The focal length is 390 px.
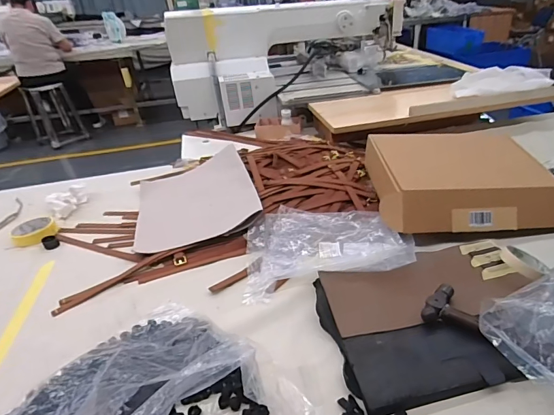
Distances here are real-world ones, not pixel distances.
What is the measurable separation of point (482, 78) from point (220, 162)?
1063mm

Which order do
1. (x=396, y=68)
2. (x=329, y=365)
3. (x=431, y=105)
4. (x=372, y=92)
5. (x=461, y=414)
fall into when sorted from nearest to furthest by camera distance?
(x=461, y=414) < (x=329, y=365) < (x=431, y=105) < (x=372, y=92) < (x=396, y=68)

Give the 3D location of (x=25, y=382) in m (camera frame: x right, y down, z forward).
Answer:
(-0.369, 0.261, 0.596)

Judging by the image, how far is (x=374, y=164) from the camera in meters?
0.905

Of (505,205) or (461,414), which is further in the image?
(505,205)

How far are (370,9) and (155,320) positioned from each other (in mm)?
1591

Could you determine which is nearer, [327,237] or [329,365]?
[329,365]

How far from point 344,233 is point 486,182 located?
1.097 feet

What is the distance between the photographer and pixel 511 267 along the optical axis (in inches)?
24.24

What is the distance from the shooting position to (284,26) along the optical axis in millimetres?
1652

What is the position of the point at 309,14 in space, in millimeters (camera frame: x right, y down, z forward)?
(141, -768, 1661)

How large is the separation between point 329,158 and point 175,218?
0.429 meters

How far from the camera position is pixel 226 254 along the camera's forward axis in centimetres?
77.3

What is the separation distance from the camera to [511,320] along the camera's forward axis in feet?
1.639

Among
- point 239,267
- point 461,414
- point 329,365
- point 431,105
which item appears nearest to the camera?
point 461,414

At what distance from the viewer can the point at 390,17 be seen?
171.9cm

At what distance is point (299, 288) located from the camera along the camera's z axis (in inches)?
26.23

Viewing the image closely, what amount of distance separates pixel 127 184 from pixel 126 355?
0.721 metres

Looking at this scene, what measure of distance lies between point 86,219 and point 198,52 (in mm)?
867

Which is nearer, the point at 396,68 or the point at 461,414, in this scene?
the point at 461,414

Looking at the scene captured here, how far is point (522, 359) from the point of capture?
43.7 cm

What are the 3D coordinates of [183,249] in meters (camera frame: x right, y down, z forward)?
(-0.186, 0.089, 0.813)

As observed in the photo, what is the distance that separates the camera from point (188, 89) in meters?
1.574
